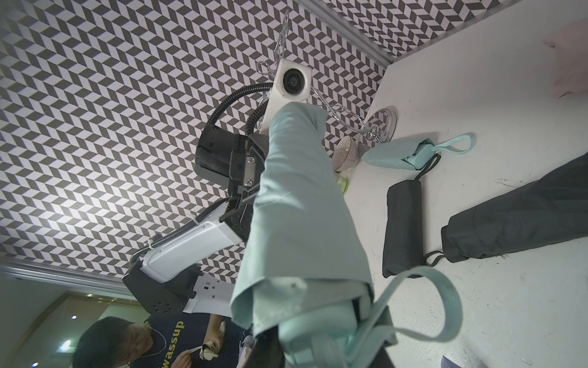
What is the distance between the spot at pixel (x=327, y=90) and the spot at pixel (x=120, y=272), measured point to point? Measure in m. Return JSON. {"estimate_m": 0.907}
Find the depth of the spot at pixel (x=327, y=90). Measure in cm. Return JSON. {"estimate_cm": 69.1}
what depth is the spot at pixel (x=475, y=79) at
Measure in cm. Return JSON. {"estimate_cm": 37.2}
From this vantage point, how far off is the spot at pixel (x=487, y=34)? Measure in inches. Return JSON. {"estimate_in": 15.1}
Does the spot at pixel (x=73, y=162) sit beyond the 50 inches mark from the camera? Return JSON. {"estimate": false}
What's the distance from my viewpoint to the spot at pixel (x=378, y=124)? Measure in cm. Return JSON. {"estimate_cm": 60.3}
